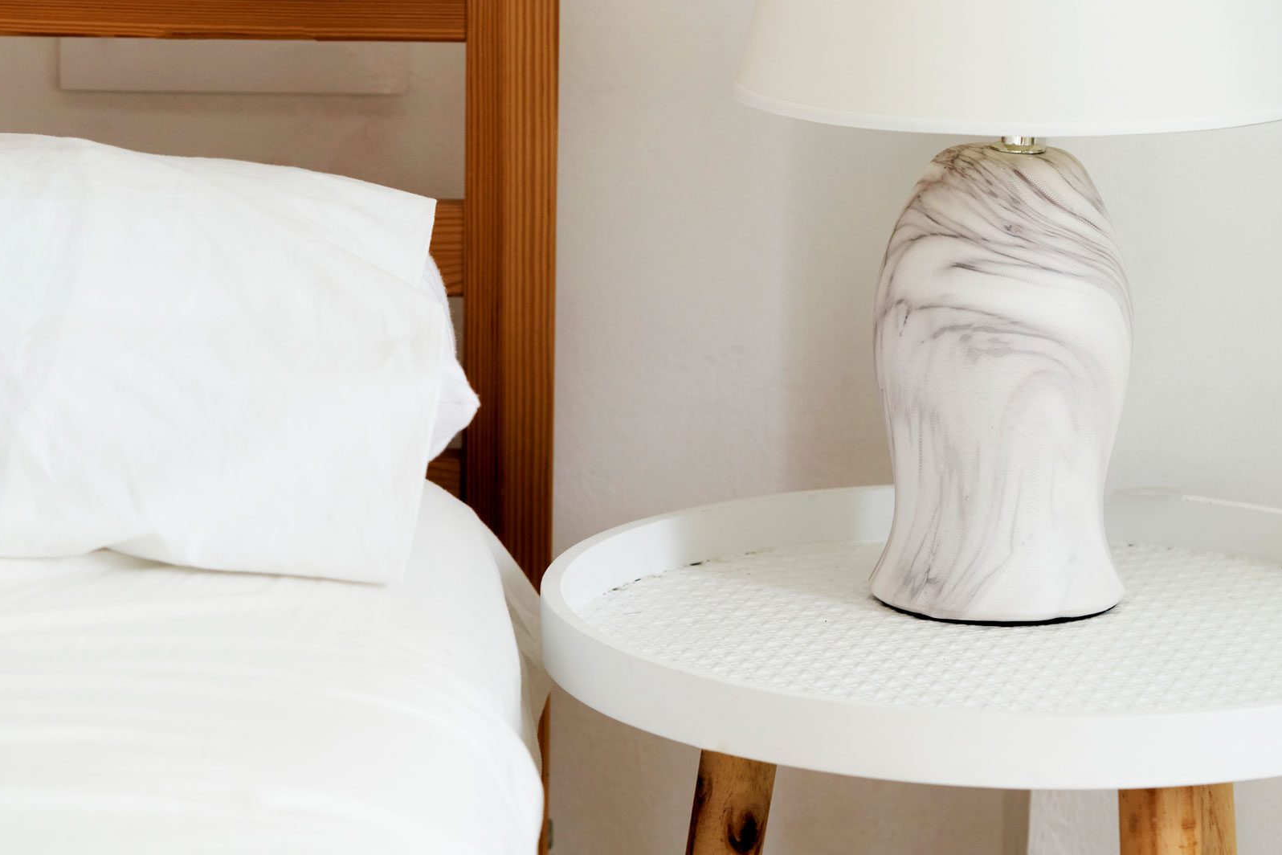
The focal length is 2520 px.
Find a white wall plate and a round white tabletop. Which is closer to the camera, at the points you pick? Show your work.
White wall plate: pixel (234, 54), depth ≈ 136.0 cm
Round white tabletop: pixel (1028, 696), depth ≈ 101.5 cm
Compare the depths: 101.5 < 136.0
Closer to the camera: round white tabletop
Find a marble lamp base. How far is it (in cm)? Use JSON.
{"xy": [1002, 389], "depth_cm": 108.6}
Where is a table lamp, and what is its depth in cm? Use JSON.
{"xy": [1014, 29], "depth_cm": 102.4}
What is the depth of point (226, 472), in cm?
104.6
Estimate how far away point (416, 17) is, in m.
1.251
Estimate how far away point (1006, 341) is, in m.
1.084
